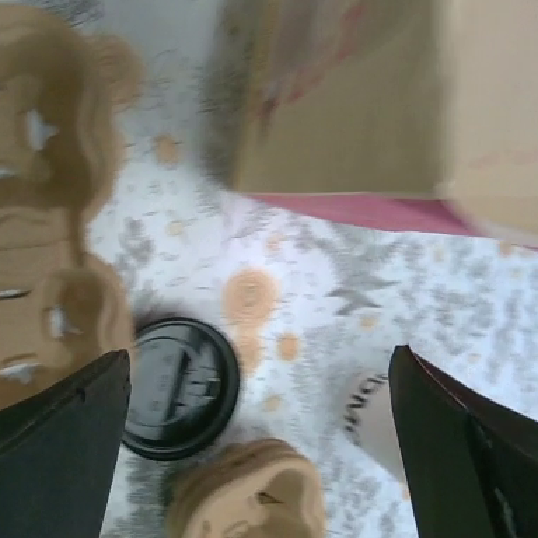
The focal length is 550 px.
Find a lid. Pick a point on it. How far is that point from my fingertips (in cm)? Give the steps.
Where the fingertips would meet: at (260, 362), depth ≈ 14.9 cm
Lid: at (185, 377), depth ≈ 36.4 cm
Forward = object depth − fingertip depth = 36.4 − 14.9 = 21.5 cm
Right of the fingertips ≈ -5.1 cm
Down from the fingertips ≈ 3.7 cm
Total distance = √(forward² + right² + down²) = √(21.5² + (-5.1)² + 3.7²) = 22.4 cm
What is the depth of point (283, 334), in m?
0.42
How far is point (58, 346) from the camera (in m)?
0.32
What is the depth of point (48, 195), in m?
0.28
